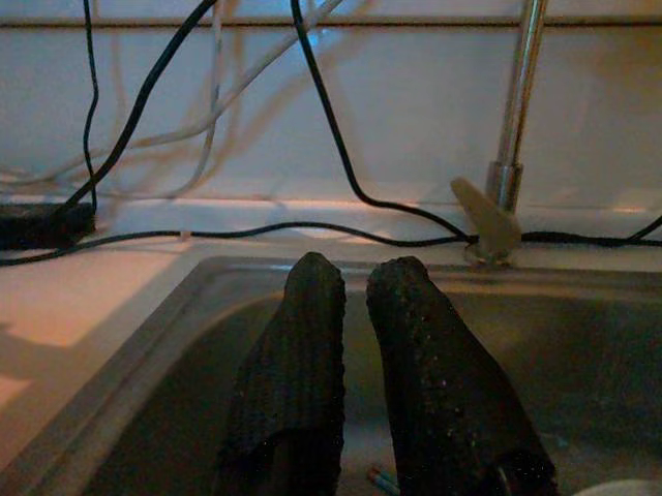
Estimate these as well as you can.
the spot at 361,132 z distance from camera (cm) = 37.5
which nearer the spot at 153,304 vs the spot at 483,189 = spot at 153,304
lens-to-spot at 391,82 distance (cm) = 35.7
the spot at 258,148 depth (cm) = 39.0
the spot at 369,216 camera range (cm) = 39.9
